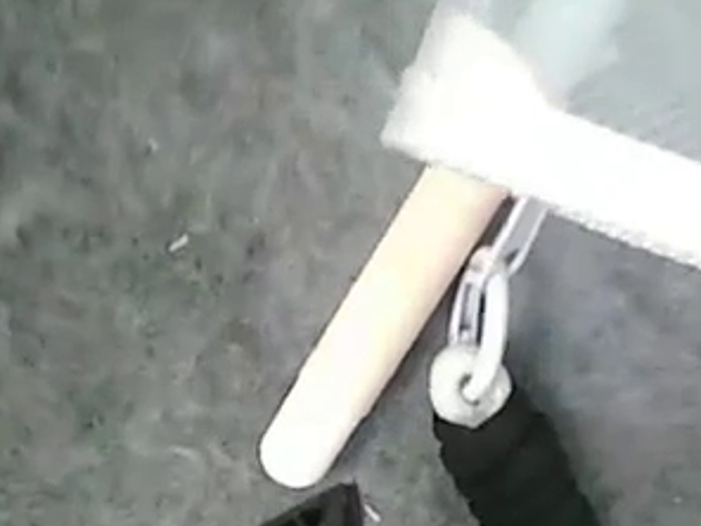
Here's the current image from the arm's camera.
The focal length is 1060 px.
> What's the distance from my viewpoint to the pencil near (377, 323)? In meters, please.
0.159 m or so.
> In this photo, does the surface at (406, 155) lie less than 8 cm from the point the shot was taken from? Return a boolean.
False
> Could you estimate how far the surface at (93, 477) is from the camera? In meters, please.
Its depth is about 0.169 m.
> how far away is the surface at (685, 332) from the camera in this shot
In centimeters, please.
The depth is 16.5 cm.
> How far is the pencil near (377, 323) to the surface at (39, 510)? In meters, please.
The distance is about 0.062 m.
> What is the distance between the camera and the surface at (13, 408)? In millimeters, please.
It's 168 mm away.
